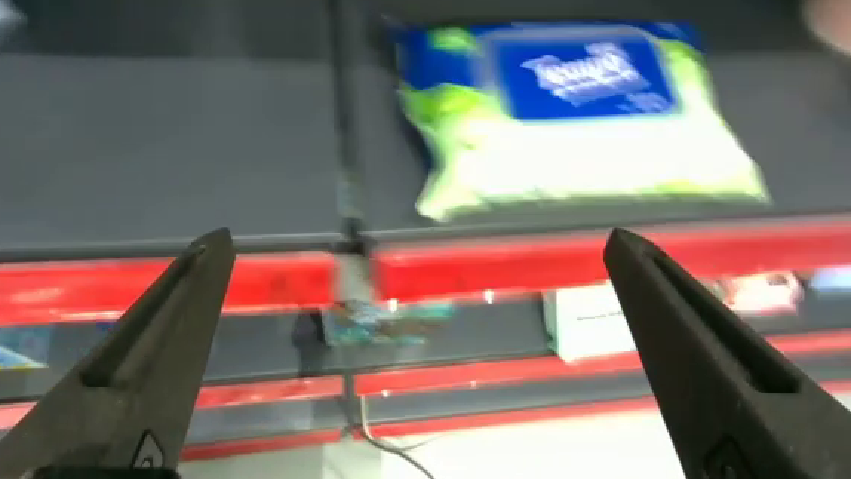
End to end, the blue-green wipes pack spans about 17.4 centimetres.
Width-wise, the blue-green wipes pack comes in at 10.4 centimetres.
